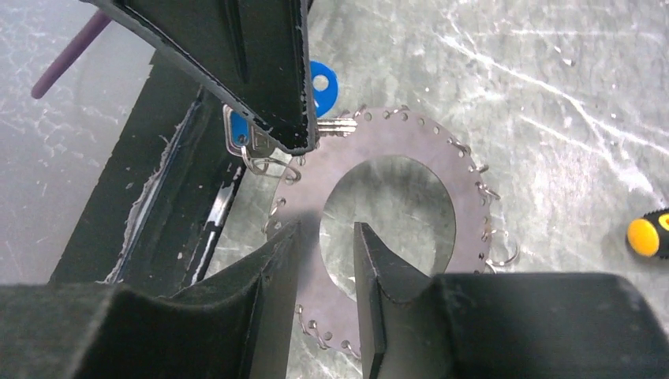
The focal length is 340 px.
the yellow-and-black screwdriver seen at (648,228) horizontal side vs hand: right
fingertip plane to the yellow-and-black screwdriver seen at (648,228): 2 cm
